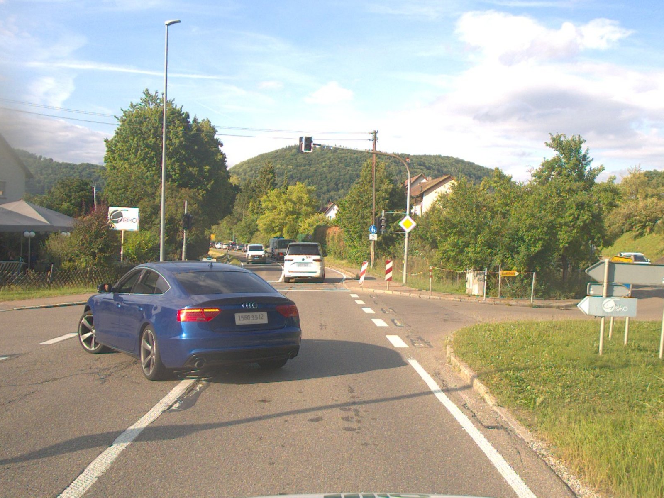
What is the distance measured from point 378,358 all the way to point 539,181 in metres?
20.4

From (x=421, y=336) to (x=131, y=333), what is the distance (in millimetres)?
5655

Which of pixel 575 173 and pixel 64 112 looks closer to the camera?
pixel 575 173

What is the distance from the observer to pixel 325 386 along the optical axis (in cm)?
775

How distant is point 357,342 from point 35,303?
12256 mm

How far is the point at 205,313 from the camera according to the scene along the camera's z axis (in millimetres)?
7434

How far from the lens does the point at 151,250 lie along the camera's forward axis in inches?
1520

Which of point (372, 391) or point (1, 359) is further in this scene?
point (1, 359)

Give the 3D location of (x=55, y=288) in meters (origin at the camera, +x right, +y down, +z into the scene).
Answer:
(-10.38, 1.40, 25.33)

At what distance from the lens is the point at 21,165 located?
54074 millimetres

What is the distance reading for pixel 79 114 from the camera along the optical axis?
143ft

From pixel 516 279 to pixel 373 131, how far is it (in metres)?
26.2

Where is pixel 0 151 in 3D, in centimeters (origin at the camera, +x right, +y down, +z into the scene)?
(-2545, -713, 5181)

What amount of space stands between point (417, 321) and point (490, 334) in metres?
3.87

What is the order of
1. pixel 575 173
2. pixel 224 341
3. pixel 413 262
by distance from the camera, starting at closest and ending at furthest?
pixel 224 341 → pixel 575 173 → pixel 413 262

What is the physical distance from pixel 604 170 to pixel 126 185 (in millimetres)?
38757

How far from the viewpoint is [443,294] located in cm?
2525

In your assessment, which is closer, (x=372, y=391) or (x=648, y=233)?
(x=372, y=391)

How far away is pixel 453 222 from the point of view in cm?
2766

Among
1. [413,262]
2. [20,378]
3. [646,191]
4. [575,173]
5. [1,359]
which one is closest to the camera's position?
[20,378]

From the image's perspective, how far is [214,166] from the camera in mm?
70769

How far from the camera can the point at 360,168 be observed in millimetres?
53880

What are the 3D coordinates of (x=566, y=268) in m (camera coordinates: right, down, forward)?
(12.21, 0.95, 34.70)
